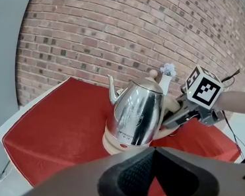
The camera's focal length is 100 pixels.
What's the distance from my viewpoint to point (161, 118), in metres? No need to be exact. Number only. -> 0.26
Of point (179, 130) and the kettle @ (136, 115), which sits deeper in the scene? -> point (179, 130)
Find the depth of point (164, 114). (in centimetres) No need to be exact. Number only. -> 28
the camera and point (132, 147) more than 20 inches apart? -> no
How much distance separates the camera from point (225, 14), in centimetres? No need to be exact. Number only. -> 46
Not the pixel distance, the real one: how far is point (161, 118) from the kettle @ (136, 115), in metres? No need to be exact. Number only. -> 0.08
